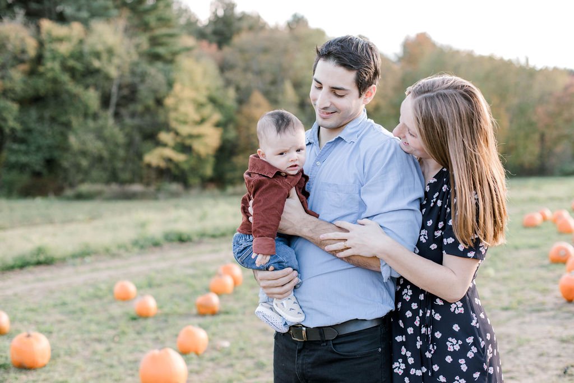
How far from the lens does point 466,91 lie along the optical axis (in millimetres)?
2232

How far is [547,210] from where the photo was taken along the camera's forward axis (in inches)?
476

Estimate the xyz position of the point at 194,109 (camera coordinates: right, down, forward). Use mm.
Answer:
(-6949, -6172, 38812)

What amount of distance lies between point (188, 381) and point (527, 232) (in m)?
8.05

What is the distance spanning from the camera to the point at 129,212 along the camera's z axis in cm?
2197

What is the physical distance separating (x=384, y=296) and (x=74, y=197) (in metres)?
32.7

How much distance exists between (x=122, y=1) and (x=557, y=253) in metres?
38.8

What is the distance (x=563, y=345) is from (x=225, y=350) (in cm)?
318

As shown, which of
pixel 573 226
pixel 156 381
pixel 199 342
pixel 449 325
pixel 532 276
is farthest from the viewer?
pixel 573 226

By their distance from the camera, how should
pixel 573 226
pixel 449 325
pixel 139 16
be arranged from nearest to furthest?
pixel 449 325 → pixel 573 226 → pixel 139 16

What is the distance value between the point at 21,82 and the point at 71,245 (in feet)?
85.7

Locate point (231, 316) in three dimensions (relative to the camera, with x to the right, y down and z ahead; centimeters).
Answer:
(-68, 153, 636)

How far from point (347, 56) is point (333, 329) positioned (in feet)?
4.18

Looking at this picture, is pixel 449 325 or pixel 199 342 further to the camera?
pixel 199 342

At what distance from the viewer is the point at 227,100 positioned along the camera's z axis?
4209 cm

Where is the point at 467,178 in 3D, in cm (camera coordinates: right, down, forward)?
(75, -5, 215)

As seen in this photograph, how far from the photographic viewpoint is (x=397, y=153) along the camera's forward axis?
236 cm

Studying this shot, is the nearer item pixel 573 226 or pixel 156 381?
pixel 156 381

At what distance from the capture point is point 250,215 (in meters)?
2.62

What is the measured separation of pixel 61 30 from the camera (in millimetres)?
33688

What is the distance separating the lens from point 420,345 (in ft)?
7.63

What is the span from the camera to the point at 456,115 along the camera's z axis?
220cm

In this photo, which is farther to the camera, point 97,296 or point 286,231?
point 97,296
